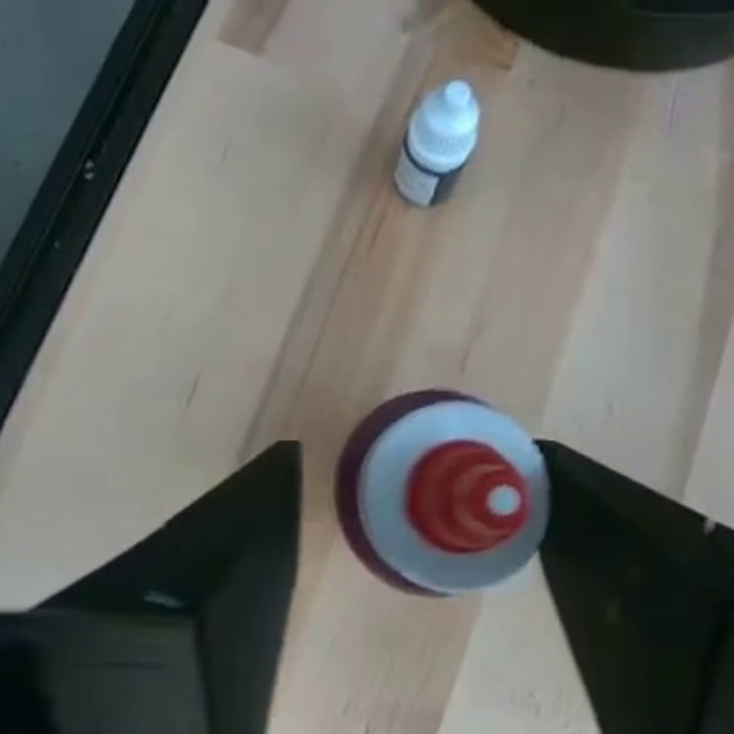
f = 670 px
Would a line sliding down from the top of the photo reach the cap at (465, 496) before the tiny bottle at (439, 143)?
No.
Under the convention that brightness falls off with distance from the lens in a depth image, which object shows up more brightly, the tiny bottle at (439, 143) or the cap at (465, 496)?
The cap.
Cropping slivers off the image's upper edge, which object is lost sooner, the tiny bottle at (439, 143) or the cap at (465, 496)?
The tiny bottle.
